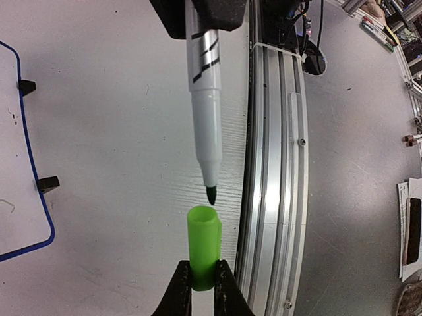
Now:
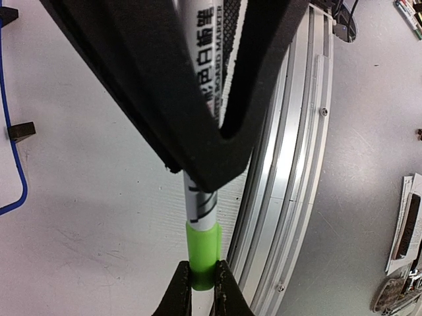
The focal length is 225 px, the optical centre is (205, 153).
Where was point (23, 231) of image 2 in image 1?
[50, 269]
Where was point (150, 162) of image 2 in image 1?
[157, 204]
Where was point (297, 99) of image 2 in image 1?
[275, 135]
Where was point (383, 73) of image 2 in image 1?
[357, 94]
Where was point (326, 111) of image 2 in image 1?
[304, 141]
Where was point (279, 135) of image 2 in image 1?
[264, 170]
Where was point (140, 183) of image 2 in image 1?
[150, 222]
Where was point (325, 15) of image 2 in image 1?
[293, 55]
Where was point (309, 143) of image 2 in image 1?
[292, 172]
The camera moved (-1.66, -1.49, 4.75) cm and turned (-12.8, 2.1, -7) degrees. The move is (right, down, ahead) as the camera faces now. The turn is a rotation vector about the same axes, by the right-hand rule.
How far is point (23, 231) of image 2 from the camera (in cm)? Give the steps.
Match in image 1: (50, 269)
Lens distortion: too large to triangulate
Estimated depth ≈ 18.8 cm
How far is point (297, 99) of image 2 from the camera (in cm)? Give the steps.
Match in image 1: (275, 135)
Lens distortion: too large to triangulate
Estimated depth ≈ 25.8 cm
